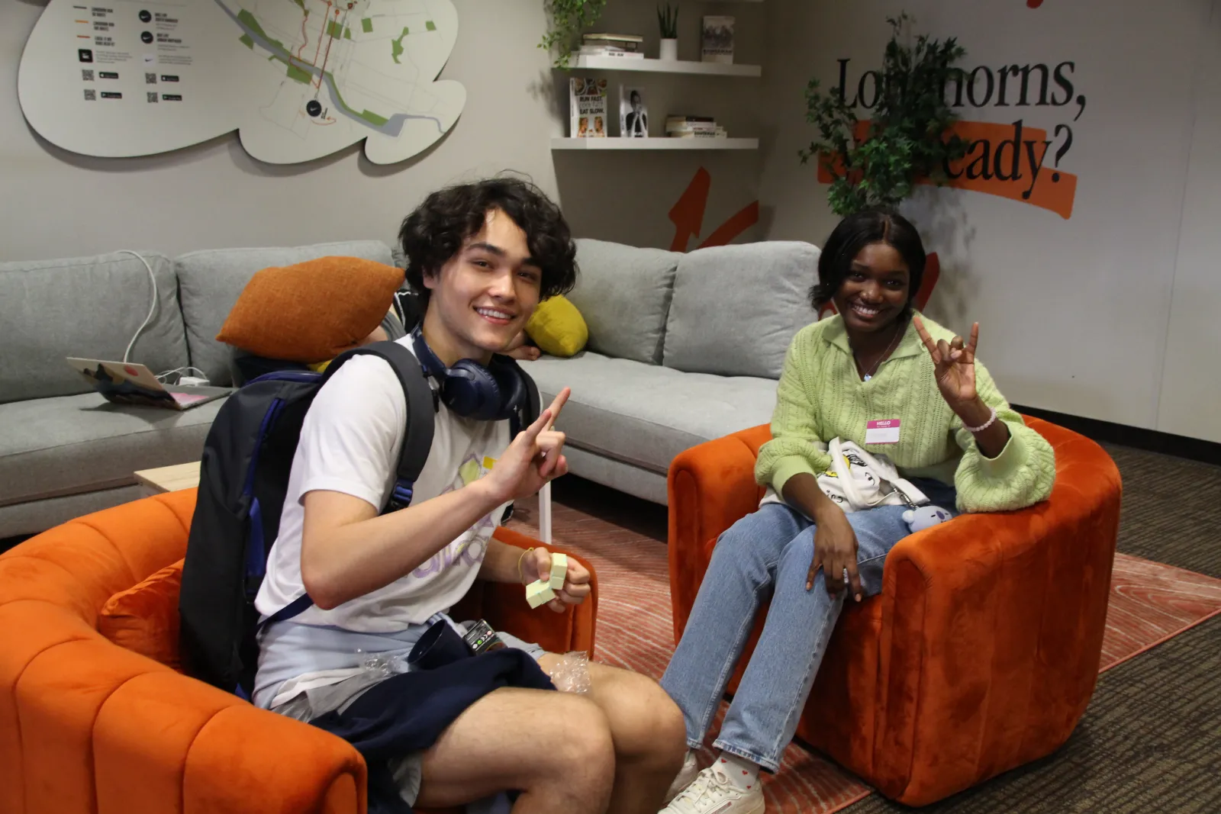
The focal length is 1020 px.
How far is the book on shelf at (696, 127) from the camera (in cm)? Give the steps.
Opposite edges: (664, 126), (724, 128)
Real span: about 30.2 cm
Span in the image = sqrt((724 - 664)^2 + (128 - 126)^2) = 60 px
Distance from the camera = focal length * real span / span in the image = 1020 * 30.2 / 60 = 513.4 cm
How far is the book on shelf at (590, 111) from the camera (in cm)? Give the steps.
Opposite edges: (588, 77), (588, 137)
Real span: about 28.8 cm
Span in the image = 137 - 77 = 60 px
Distance from the camera = focal length * real span / span in the image = 1020 * 28.8 / 60 = 489.6 cm
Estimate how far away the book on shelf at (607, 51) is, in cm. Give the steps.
Opposite edges: (578, 50), (643, 53)
Real span: about 29.7 cm
Span in the image = sqrt((643 - 578)^2 + (53 - 50)^2) = 65 px
Distance from the camera = focal length * real span / span in the image = 1020 * 29.7 / 65 = 466.1 cm
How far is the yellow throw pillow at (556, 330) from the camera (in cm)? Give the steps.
Opposite edges: (538, 304), (583, 349)
Real span: about 24.4 cm
Span in the image = sqrt((583 - 538)^2 + (349 - 304)^2) = 64 px
Distance from the camera = focal length * real span / span in the image = 1020 * 24.4 / 64 = 388.9 cm
